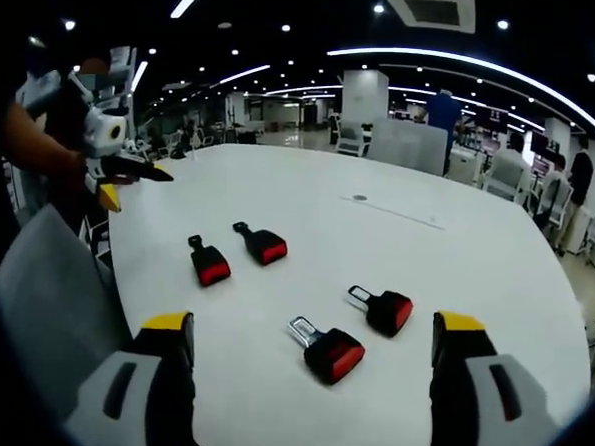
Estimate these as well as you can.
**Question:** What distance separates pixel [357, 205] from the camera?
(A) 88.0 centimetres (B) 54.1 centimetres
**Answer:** B

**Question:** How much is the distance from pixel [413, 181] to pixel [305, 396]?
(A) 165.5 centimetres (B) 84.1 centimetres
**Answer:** B

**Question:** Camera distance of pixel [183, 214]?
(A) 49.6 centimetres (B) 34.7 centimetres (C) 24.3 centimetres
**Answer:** A

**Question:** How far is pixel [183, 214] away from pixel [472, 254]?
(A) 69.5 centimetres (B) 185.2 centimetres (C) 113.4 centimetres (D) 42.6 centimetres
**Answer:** A

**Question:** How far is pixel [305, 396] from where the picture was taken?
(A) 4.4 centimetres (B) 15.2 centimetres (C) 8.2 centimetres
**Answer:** B

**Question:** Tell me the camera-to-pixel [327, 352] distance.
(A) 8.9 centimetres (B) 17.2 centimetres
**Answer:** B

